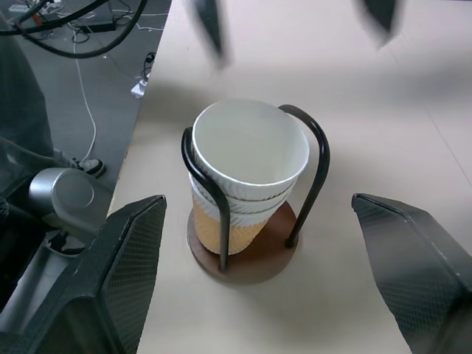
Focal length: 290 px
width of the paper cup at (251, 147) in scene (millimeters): 67
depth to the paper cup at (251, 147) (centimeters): 19.8
